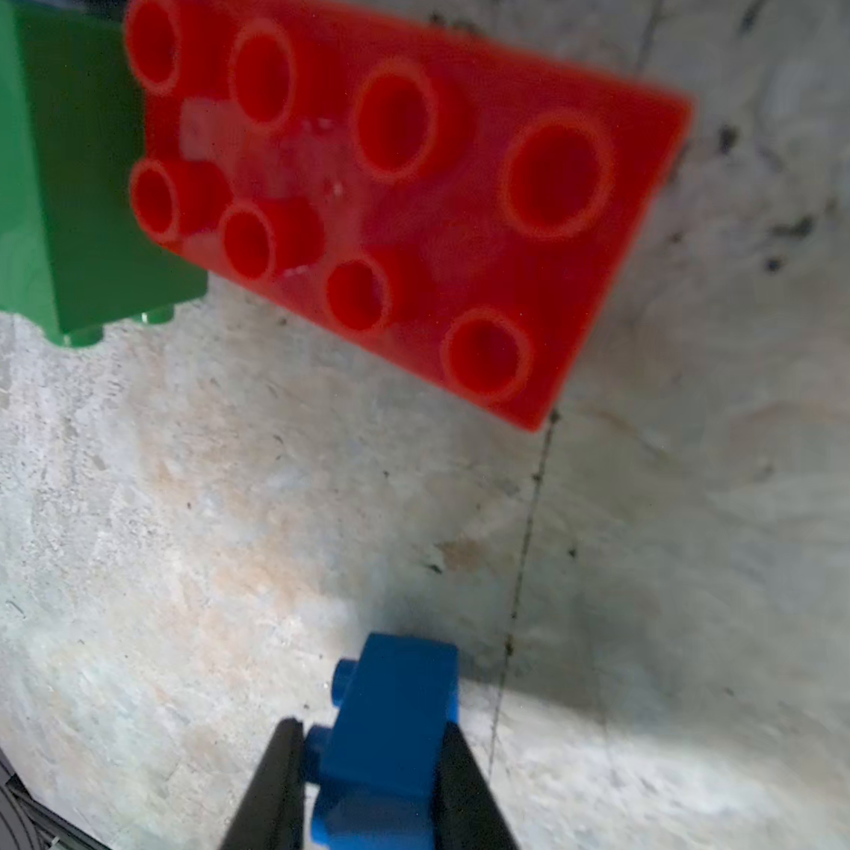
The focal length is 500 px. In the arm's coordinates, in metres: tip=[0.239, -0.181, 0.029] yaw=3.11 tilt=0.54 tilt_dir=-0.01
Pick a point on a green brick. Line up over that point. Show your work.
Green brick: pixel (28, 163)
Where the gripper would land: (362, 734)
Gap right in the picture ~ -0.043 m
Gap up in the picture ~ 0.090 m
Picture right, in the arm's axes = (cos(yaw), sin(yaw)) = (cos(3.11), sin(3.11)) = (-1.000, 0.032)
Picture up, in the arm's axes = (-sin(yaw), cos(yaw)) = (-0.032, -1.000)
Move = gap right * picture right + gap up * picture up = -0.043 * (-1.000, 0.032) + 0.090 * (-0.032, -1.000) = (0.040, -0.091) m
Goal = tip + move = (0.239, -0.181) + (0.040, -0.091) = (0.279, -0.272) m
Distance to move = sqrt(0.040**2 + (-0.091)**2) = 0.099 m
Lined up to begin with (within 0.02 m)? 0.099 >= 0.02, so no
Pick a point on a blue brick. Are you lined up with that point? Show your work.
Blue brick: pixel (391, 715)
Where the gripper would land: (362, 734)
Gap right in the picture ~ 0.006 m
Gap up in the picture ~ 0.009 m
Picture right, in the arm's axes = (cos(yaw), sin(yaw)) = (cos(3.11), sin(3.11)) = (-1.000, 0.032)
Picture up, in the arm's axes = (-sin(yaw), cos(yaw)) = (-0.032, -1.000)
Move = gap right * picture right + gap up * picture up = 0.006 * (-1.000, 0.032) + 0.009 * (-0.032, -1.000) = (-0.006, -0.009) m
Goal = tip + move = (0.239, -0.181) + (-0.006, -0.009) = (0.233, -0.190) m
Distance to move = sqrt((-0.006)**2 + (-0.009)**2) = 0.011 m
Lined up (within 0.02 m)? 0.011 < 0.02, so yes
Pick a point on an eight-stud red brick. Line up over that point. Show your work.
Eight-stud red brick: pixel (398, 202)
Where the gripper would land: (362, 734)
Gap right in the picture ~ 0.004 m
Gap up in the picture ~ 0.086 m
Picture right, in the arm's axes = (cos(yaw), sin(yaw)) = (cos(3.11), sin(3.11)) = (-1.000, 0.032)
Picture up, in the arm's axes = (-sin(yaw), cos(yaw)) = (-0.032, -1.000)
Move = gap right * picture right + gap up * picture up = 0.004 * (-1.000, 0.032) + 0.086 * (-0.032, -1.000) = (-0.007, -0.086) m
Goal = tip + move = (0.239, -0.181) + (-0.007, -0.086) = (0.232, -0.267) m
Distance to move = sqrt((-0.007)**2 + (-0.086)**2) = 0.086 m
Lined up to begin with (within 0.02 m)? 0.086 >= 0.02, so no
